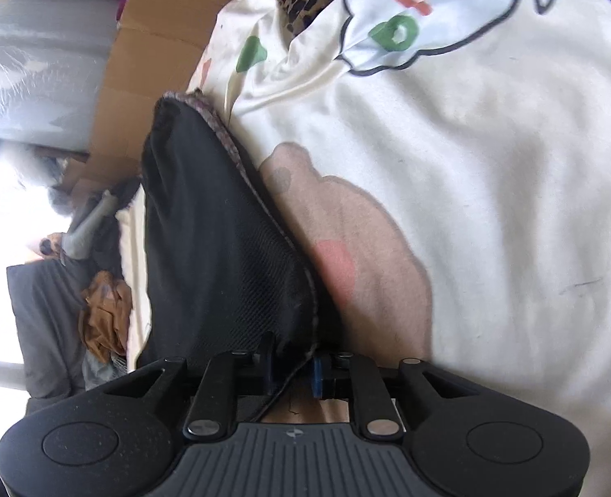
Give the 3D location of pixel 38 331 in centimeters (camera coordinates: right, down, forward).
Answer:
(-87.9, 25.9, 67.7)

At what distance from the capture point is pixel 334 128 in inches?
6.46

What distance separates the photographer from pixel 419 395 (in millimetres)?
64

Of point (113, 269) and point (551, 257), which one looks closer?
point (551, 257)

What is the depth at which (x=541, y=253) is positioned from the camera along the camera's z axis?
0.08 meters

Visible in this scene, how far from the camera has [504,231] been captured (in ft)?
0.29

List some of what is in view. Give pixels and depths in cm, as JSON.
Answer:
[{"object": "cream sheet", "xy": [504, 193], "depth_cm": 9.0}]

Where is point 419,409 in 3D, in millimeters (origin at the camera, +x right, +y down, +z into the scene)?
(28, 38, 62)

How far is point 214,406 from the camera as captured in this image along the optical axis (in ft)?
0.20

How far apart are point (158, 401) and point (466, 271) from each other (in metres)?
0.10

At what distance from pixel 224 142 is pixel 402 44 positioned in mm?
154

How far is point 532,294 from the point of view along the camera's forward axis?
7.9cm

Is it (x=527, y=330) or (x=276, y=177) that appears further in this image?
(x=276, y=177)

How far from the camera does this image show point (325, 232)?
157mm

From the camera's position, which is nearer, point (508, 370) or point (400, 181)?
point (508, 370)

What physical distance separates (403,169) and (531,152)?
5.8cm

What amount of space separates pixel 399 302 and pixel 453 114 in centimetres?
8.3

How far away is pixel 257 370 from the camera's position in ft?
0.29
